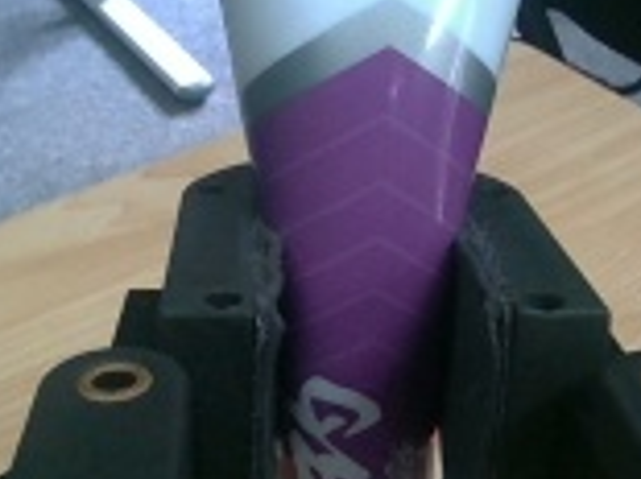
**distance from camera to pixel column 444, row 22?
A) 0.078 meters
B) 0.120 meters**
A

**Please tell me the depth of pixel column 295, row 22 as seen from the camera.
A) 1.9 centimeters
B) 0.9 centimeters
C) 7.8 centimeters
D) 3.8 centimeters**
C

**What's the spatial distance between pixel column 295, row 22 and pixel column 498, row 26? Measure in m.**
0.018 meters

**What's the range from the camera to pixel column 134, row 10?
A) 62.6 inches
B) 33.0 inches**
A

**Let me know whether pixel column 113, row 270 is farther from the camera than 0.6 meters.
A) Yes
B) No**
B

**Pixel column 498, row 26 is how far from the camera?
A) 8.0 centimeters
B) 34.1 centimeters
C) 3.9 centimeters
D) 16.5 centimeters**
A

